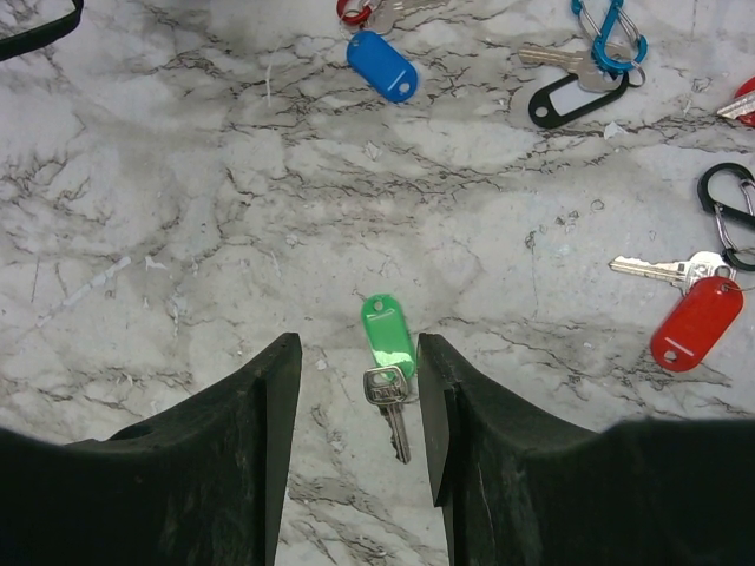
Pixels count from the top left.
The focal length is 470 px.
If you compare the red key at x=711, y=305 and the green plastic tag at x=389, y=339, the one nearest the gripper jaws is the green plastic tag.
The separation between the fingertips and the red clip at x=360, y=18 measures 19.8 centimeters.
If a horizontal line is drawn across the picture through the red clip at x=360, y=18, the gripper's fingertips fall below it.
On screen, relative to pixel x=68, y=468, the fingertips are higher.
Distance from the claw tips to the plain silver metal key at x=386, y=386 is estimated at 10.8 centimeters.
